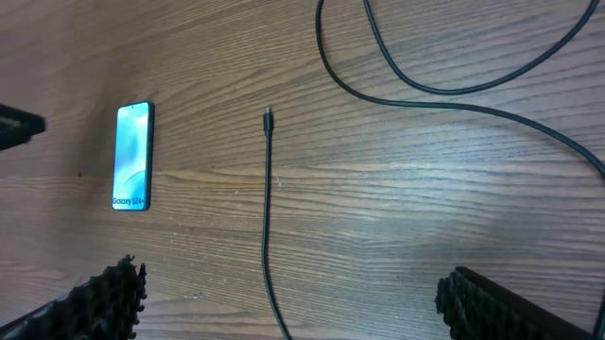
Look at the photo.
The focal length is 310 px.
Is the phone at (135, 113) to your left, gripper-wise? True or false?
true
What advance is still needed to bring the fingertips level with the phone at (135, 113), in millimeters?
371
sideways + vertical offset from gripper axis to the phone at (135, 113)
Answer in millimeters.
245 left, 43 down
